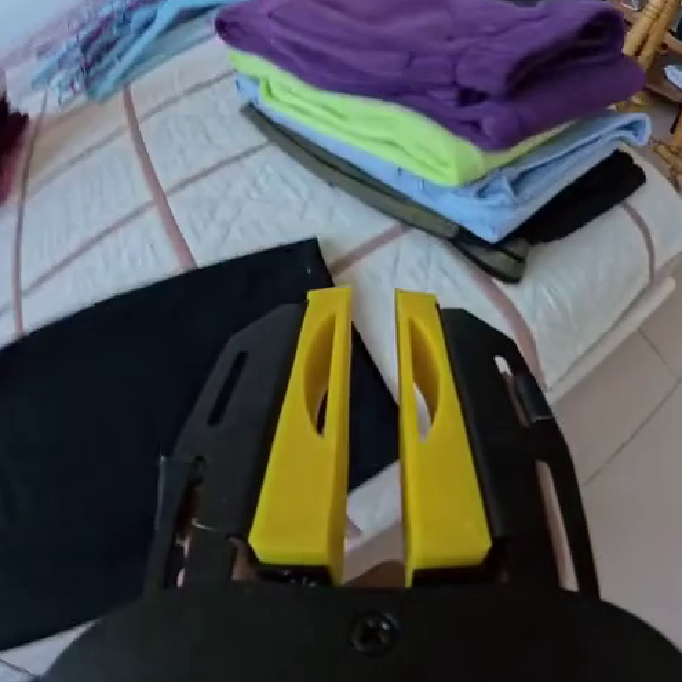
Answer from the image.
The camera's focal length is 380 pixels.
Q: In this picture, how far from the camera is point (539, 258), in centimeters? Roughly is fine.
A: The camera is 28cm from point (539, 258).
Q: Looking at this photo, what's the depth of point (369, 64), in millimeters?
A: Around 207mm.
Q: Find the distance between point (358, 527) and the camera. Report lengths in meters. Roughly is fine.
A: Depth: 0.27m.
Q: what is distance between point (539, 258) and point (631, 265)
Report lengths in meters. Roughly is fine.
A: Somewhere around 0.11m.
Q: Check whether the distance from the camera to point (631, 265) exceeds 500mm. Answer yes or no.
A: no
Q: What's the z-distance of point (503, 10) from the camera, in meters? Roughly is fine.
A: Depth: 0.20m.
